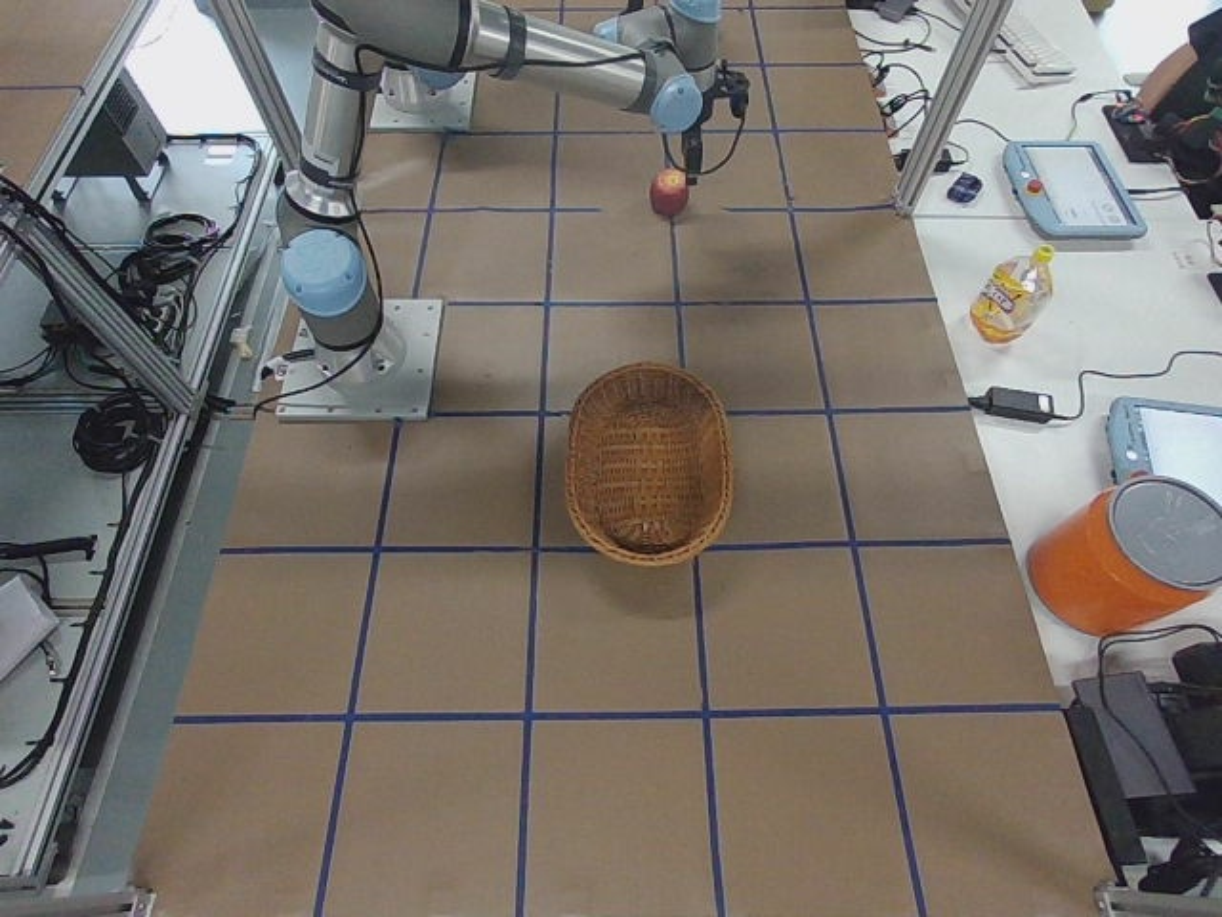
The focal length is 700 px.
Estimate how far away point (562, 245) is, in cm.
136.6
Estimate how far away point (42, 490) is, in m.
1.846
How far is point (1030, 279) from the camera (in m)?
1.239
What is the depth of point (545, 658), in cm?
98.3
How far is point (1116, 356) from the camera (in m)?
1.325
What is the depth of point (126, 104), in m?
2.194
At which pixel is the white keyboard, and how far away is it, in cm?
(1037, 67), 170.9 cm
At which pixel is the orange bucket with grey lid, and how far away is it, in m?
(1125, 556), 0.919 m
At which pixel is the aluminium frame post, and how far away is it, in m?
(967, 69), 1.139 m
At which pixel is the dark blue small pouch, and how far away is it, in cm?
(963, 191), 151.7 cm
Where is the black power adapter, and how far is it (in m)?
(1028, 405), 1.254 m
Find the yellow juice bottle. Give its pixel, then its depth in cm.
(1018, 289), 124.8 cm
